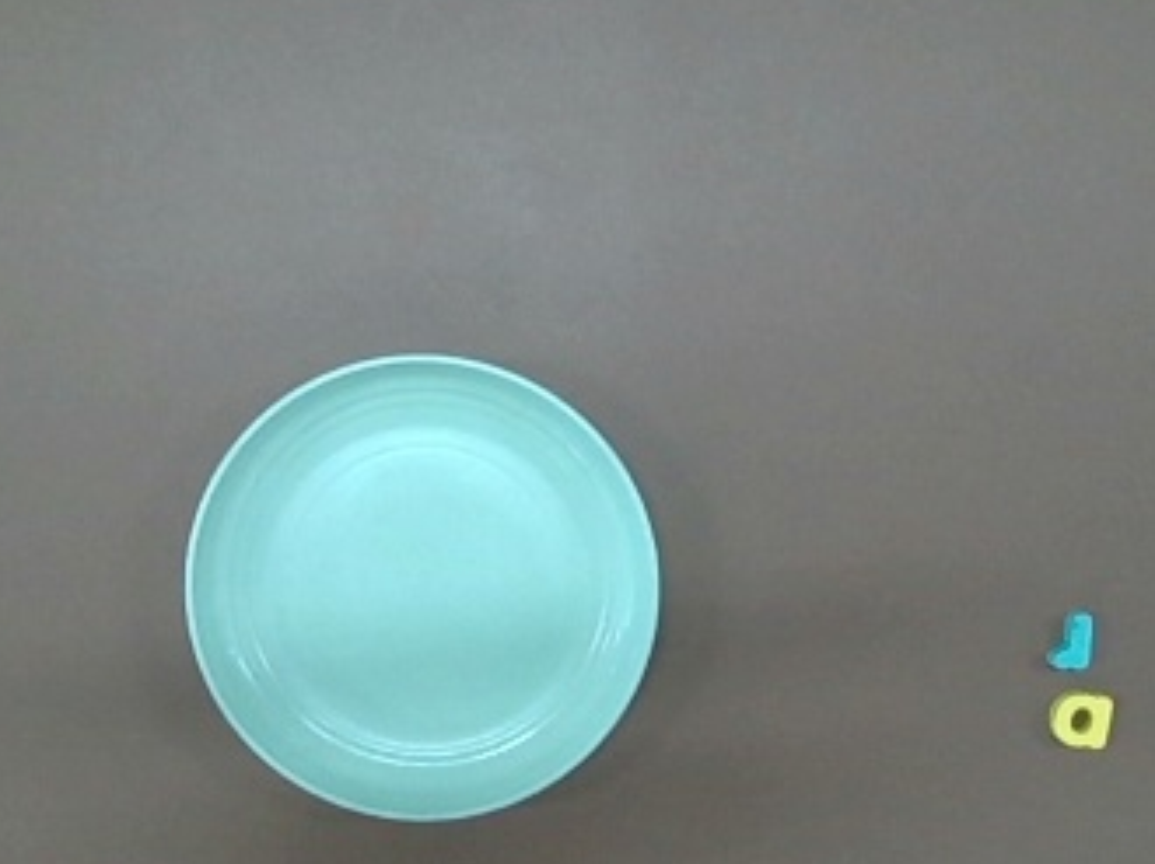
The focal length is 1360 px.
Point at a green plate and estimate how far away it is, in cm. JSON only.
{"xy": [421, 564], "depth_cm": 58.6}
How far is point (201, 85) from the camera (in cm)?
56.7
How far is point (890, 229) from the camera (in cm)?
57.8
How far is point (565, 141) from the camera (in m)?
0.572
